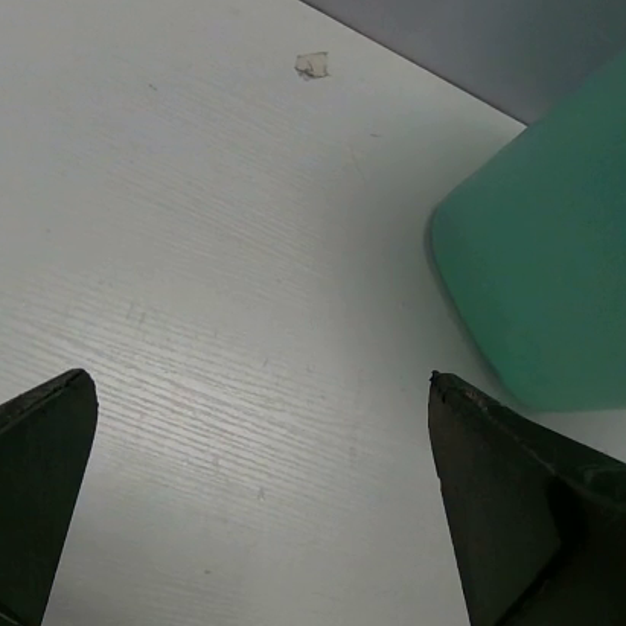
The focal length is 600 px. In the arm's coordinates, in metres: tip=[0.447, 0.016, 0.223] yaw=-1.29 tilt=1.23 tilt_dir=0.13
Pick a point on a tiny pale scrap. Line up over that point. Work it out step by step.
Tiny pale scrap: at (313, 64)
Going straight down, the gripper lands at: (136, 454)
Offset right in the picture ≈ 0.103 m
Offset up in the picture ≈ 0.282 m
Picture right, in the arm's axes = (cos(yaw), sin(yaw)) = (cos(-1.29), sin(-1.29)) = (0.277, -0.961)
Picture up, in the arm's axes = (-sin(yaw), cos(yaw)) = (0.961, 0.277)
Move = offset right × picture right + offset up × picture up = 0.103 × (0.277, -0.961) + 0.282 × (0.961, 0.277) = (0.300, -0.021) m
Target = tip + move = (0.447, 0.016) + (0.300, -0.021) = (0.747, -0.005) m
Distance to move = √(0.300² + (-0.021)²) = 0.301 m
Lined up already (within 0.02 m)? 0.301 ≥ 0.02, so no
